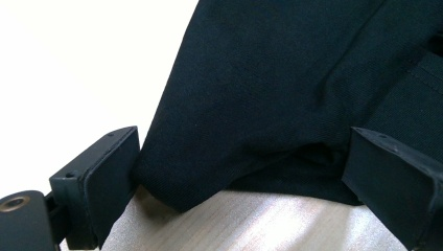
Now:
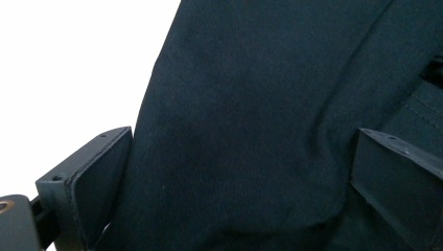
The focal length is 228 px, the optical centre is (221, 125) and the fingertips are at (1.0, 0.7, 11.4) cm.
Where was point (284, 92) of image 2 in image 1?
[299, 58]
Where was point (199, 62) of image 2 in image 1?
[224, 29]
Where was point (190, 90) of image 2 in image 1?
[217, 51]
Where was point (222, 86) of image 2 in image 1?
[244, 48]
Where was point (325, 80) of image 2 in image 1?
[336, 49]
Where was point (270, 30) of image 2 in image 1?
[288, 8]
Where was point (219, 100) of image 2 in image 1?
[242, 60]
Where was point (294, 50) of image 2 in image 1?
[309, 24]
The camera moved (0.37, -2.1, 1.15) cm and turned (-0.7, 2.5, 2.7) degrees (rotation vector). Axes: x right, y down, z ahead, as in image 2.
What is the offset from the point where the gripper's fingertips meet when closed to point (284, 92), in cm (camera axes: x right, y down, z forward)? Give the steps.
Same point in image 1: (299, 58)
Lens distortion: small
Corrected for the turn = (299, 58) rotated by (0.7, -2.5, -2.7) degrees = (285, 53)
Disparity in y = 53 - 92 = -39 px
Pixels from centre = 53 - 125 = -72 px
Depth = (focal length × move down - pixels from centre × move ahead) / disparity = (228 × (-2.1) - (-72) × 1.15) / (-39) = (-478.8 - (-82.8)) / (-39) = -396 / (-39) = 10.2 cm
Right of the camera = (x - centre x) × depth / focal length = (284 - 221) × 10.2 / 228 = 2.8 cm
Down from the camera = (y - centre y) × depth / focal length = (92 - 125) × 10.2 / 228 = -1.5 cm
Offset = (right, down, depth) - fingertips = (2.8, -1.5, 10.2) - (1.0, 0.7, 11.4) = (1.8, -2.2, -1.2) cm
Between the fingers? no
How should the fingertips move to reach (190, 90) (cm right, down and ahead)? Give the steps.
Same point in image 1: (217, 51)
Lens distortion: small
Corrected for the turn = (217, 51) rotated by (0.7, -2.5, -2.7) degrees = (203, 48)
Disparity in y = 48 - 90 = -42 px
Pixels from centre = 48 - 125 = -77 px
Depth = (focal length × move down - pixels from centre × move ahead) / disparity = (228 × (-2.1) - (-77) × 1.15) / (-42) = (-478.8 - (-88.55)) / (-42) = -390.25 / (-42) = 9.3 cm
Right of the camera = (x - centre x) × depth / focal length = (190 - 221) × 9.3 / 228 = -1.3 cm
Down from the camera = (y - centre y) × depth / focal length = (90 - 125) × 9.3 / 228 = -1.4 cm
Offset = (right, down, depth) - fingertips = (-1.3, -1.4, 9.3) - (1.0, 0.7, 11.4) = (-2.3, -2.1, -2.1) cm
Between the fingers? no
